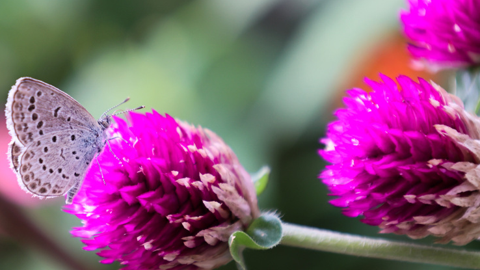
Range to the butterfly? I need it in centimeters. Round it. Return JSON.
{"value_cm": 9}

